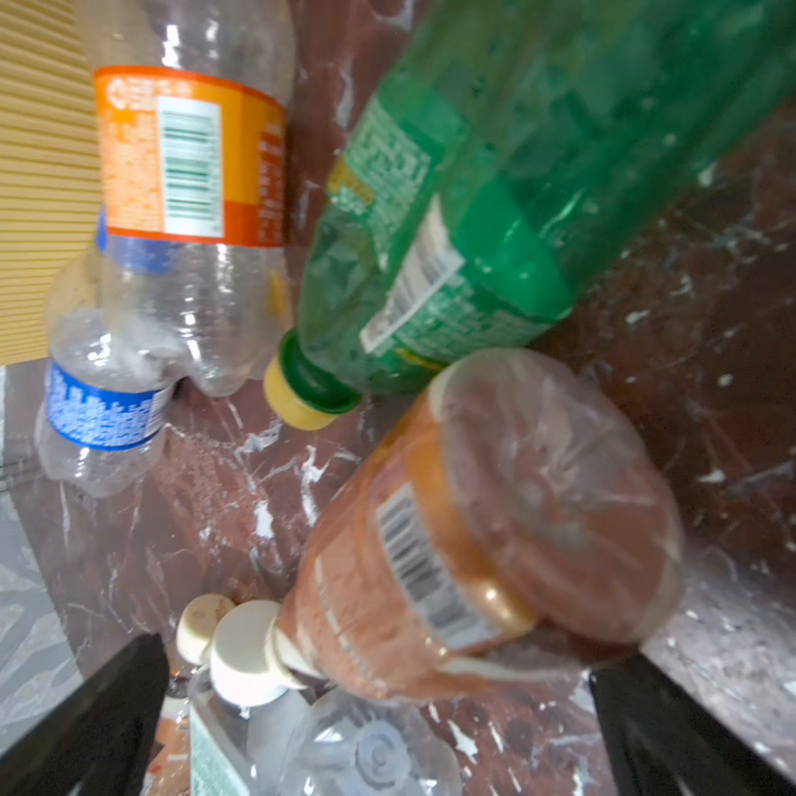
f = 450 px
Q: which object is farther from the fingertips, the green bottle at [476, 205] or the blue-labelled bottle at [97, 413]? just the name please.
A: the blue-labelled bottle
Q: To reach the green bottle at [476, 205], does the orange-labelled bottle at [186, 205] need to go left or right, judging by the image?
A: right
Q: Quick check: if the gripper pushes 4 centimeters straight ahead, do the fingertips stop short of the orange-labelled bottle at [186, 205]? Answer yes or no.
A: yes
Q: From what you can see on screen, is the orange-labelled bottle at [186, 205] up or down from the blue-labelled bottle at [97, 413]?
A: up
